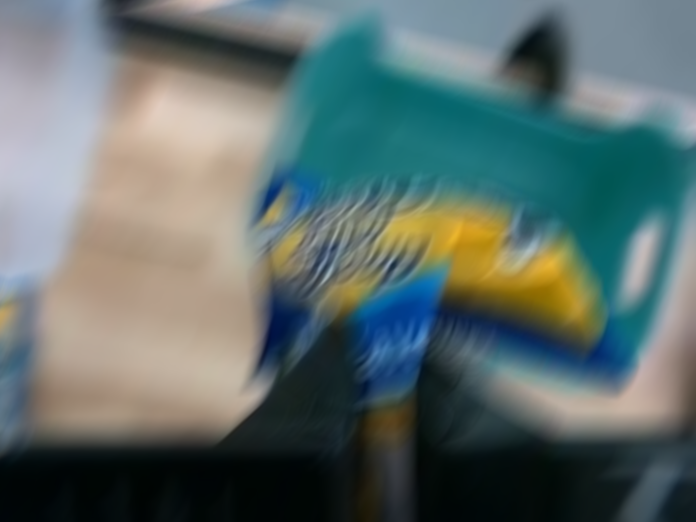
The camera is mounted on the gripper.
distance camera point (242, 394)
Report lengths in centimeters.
29.6cm

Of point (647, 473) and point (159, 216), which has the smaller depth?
Point (647, 473)

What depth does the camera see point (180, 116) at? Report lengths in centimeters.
30.8cm

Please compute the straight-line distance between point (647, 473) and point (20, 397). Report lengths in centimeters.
33.0cm

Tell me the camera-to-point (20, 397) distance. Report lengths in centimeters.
27.3cm

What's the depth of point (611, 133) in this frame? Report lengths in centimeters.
26.9cm

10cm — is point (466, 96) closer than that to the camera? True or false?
False

